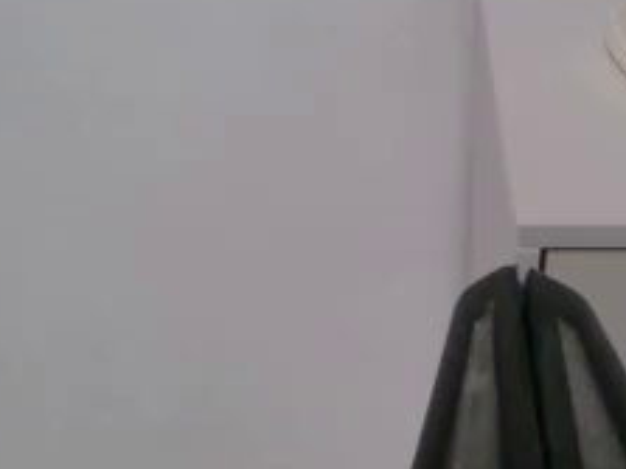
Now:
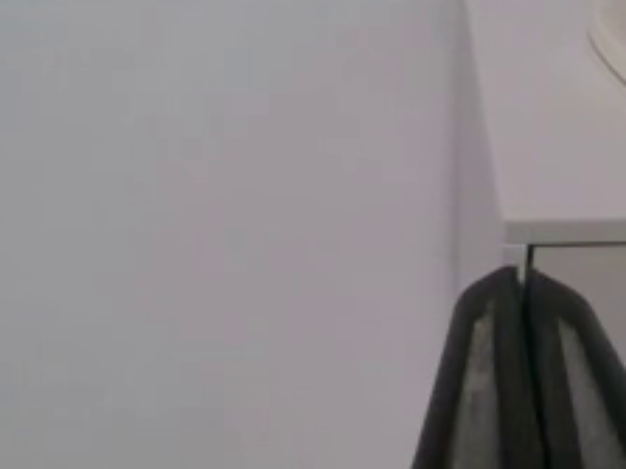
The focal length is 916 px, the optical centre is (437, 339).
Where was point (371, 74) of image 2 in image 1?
[386, 76]
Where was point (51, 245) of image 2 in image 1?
[65, 241]
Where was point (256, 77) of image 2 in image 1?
[272, 77]
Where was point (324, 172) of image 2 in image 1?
[337, 173]
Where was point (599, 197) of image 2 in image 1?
[613, 203]
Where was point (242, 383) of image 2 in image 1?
[252, 382]
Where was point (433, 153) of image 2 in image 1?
[446, 156]
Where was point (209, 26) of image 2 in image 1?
[226, 26]
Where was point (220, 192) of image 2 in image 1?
[233, 191]
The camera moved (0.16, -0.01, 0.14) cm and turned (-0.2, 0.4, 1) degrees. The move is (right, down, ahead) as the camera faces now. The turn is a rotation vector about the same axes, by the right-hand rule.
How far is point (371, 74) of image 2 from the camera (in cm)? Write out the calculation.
Same point in image 1: (386, 76)
Lens distortion: small
Corrected for the turn = (386, 76) rotated by (0.2, -0.4, -1) degrees = (375, 73)
Shift in x = 375 - 371 = 4 px, too small to triangulate
Estimated depth ≈ 51.6 cm
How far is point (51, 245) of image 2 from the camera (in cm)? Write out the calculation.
Same point in image 1: (65, 241)
Lens distortion: small
Corrected for the turn = (65, 241) rotated by (0.2, -0.4, -1) degrees = (56, 244)
Shift in x = 56 - 51 = 5 px, too small to triangulate
Estimated depth ≈ 56.8 cm
